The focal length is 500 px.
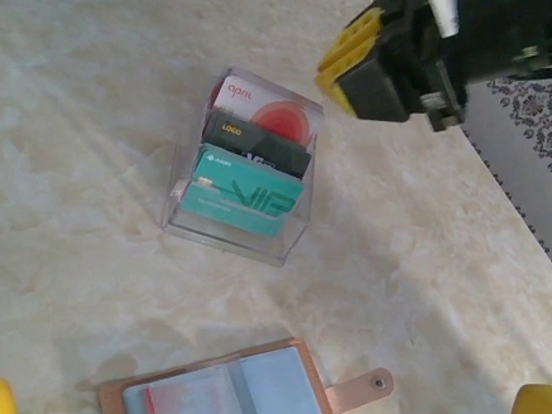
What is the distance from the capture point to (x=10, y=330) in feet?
0.926

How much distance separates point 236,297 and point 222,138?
0.123 meters

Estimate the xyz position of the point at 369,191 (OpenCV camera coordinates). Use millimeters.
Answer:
(99, -16, 535)

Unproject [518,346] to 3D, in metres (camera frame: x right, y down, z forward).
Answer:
(0.255, 0.147, 0.523)

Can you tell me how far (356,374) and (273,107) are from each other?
22.4cm

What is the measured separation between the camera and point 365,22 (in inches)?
13.56

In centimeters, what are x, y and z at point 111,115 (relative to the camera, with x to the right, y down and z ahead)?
(-13.6, -7.5, 40.9)

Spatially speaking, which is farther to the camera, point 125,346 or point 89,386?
point 125,346

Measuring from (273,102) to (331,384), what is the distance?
22.6 centimetres

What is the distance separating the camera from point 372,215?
1.692ft

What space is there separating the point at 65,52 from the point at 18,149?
0.378 feet

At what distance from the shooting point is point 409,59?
308 mm

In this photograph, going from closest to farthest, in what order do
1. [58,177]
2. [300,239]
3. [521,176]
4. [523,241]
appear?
1. [58,177]
2. [300,239]
3. [523,241]
4. [521,176]

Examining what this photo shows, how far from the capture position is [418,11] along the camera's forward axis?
0.302 metres

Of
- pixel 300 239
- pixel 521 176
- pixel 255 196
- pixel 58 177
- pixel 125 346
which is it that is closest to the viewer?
pixel 125 346

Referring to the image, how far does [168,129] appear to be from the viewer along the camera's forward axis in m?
0.434

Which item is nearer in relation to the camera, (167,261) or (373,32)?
(373,32)

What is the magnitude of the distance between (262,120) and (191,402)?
8.70 inches

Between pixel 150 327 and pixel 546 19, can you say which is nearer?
pixel 546 19

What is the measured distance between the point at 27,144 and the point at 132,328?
0.510ft

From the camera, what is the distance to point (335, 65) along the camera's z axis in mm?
345

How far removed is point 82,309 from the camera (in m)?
0.311

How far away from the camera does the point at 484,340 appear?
0.501 metres
